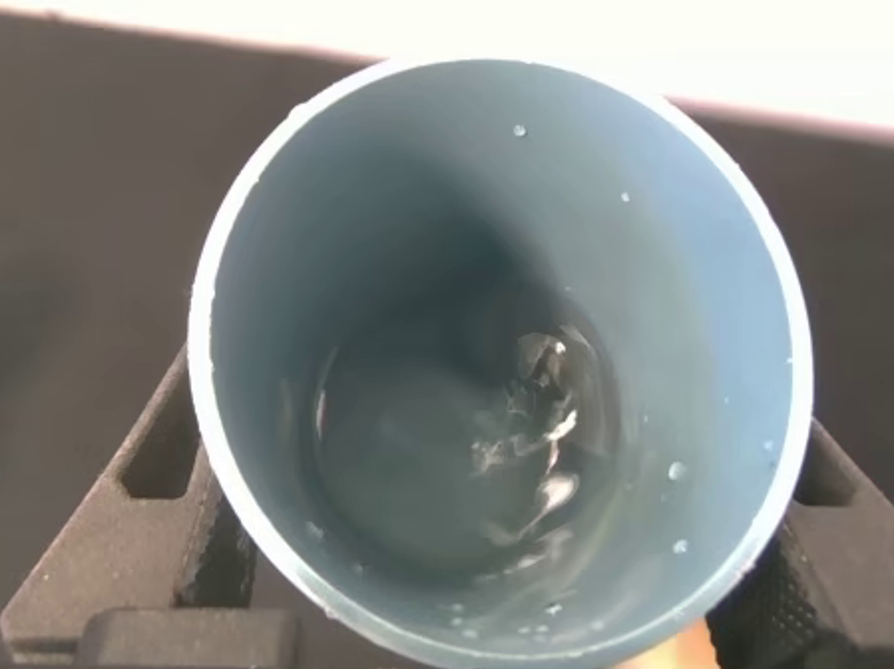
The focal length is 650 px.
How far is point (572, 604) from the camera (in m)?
0.091
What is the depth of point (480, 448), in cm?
14.9
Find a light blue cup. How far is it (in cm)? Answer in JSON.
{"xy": [458, 174], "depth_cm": 11.4}
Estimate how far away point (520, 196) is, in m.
0.118
